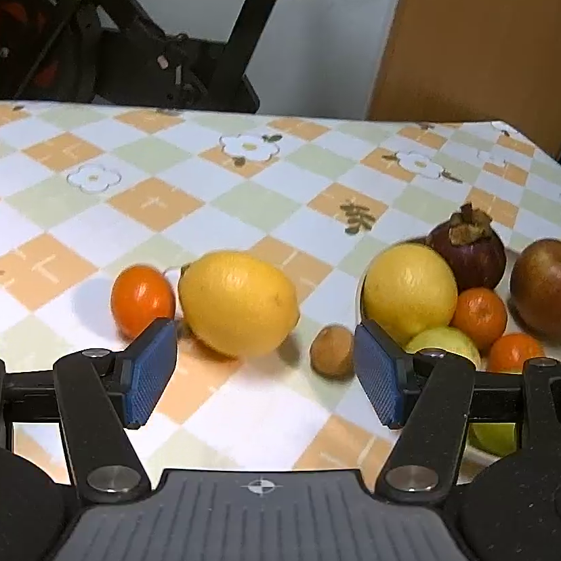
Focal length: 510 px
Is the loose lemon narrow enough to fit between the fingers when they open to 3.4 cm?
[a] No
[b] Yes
[a]
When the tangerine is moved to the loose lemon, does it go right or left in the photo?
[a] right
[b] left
[a]
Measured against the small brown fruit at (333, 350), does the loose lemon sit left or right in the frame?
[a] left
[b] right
[a]
